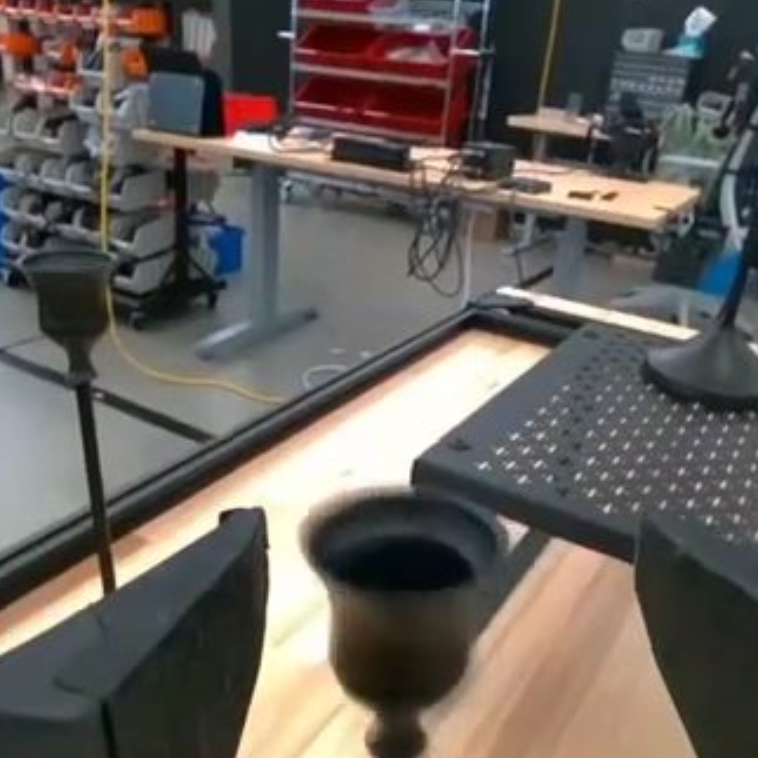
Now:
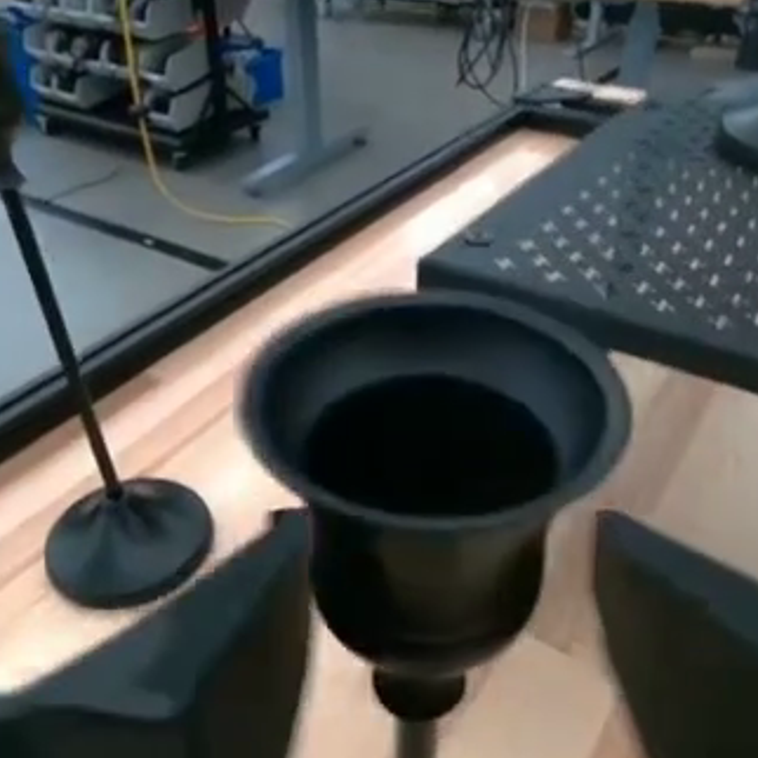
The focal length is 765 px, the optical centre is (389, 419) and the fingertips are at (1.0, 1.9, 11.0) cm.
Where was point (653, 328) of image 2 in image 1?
[605, 526]
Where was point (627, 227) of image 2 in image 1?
[576, 440]
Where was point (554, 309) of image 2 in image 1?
[523, 508]
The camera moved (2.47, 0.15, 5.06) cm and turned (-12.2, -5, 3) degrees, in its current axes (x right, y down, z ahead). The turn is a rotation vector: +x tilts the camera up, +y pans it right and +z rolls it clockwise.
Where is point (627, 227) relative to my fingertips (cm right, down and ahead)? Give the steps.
Match in image 1: (576, 440)
Lens distortion: small
Without the rotation = (576, 440) rotated by (12.2, 5, -3) degrees = (649, 262)
Shift in y = 262 - 227 = 35 px
Pixels from centre = 262 - 419 = -157 px
Depth = (focal length * move down - pixels from centre * move ahead) / shift = (765 * 0.15 - (-157) * 5.06) / 35 = (114.75 - (-794.42)) / 35 = 909.17 / 35 = 26.0 cm
Right of the camera = (x - centre x) * depth / focal length = (627 - 389) * 26.0 / 765 = 8.1 cm
Down from the camera = (y - centre y) * depth / focal length = (227 - 419) * 26.0 / 765 = -6.5 cm
Offset = (right, down, depth) - fingertips = (8.1, -6.5, 26.0) - (1.0, 1.9, 11.0) = (7.1, -8.4, 15.0) cm
Between the fingers? no
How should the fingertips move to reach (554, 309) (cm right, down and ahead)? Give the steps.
Match in image 1: (523, 508)
Lens distortion: small
Without the rotation = (523, 508) rotated by (12.2, 5, -3) degrees = (593, 336)
Shift in x = 593 - 554 = 39 px
Pixels from centre = 593 - 389 = 204 px
Depth = (focal length * move right - pixels from centre * move ahead) / shift = (765 * 2.47 - 204 * 5.06) / 39 = (1889.55 - 1032.24) / 39 = 857.31 / 39 = 22.0 cm
Right of the camera = (x - centre x) * depth / focal length = (554 - 389) * 22.0 / 765 = 4.7 cm
Down from the camera = (y - centre y) * depth / focal length = (309 - 419) * 22.0 / 765 = -3.2 cm
Offset = (right, down, depth) - fingertips = (4.7, -3.2, 22.0) - (1.0, 1.9, 11.0) = (3.7, -5.1, 11.0) cm
Between the fingers? no
